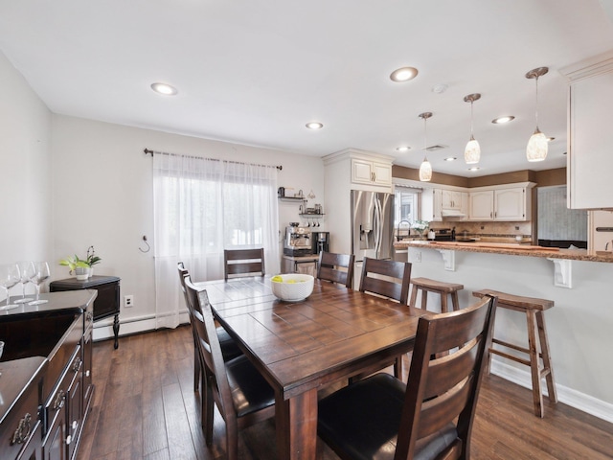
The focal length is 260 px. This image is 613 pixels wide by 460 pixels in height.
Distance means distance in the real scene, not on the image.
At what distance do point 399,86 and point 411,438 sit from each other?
2325 millimetres

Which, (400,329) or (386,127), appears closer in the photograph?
(400,329)

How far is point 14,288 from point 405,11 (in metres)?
3.15

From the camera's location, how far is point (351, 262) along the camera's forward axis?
215 centimetres

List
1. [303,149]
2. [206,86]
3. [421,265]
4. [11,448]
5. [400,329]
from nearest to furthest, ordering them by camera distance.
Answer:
[11,448]
[400,329]
[206,86]
[421,265]
[303,149]

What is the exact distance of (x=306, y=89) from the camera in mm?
2236

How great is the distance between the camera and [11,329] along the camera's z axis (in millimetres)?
1319

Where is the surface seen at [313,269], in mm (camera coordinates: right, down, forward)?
(106, 589, 3877)

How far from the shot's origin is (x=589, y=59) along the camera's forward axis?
1.75 meters

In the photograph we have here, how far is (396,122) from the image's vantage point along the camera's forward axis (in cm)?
293

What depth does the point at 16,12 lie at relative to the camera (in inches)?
56.3

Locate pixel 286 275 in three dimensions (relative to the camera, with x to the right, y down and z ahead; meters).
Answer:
(-0.14, 0.33, 1.92)

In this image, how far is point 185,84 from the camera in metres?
2.15

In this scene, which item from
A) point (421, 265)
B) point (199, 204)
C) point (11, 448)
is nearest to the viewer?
point (11, 448)

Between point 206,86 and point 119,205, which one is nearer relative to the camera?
point 206,86

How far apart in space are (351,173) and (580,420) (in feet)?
10.8

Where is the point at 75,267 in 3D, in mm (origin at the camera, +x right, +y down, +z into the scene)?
(-2233, 365, 2527)

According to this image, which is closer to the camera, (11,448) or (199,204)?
(11,448)

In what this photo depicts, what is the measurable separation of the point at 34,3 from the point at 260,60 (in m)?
1.19

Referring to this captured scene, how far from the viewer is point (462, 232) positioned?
642 centimetres

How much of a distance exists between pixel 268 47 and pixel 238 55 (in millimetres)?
234

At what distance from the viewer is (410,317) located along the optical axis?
1397mm

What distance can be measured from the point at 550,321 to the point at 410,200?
154 inches
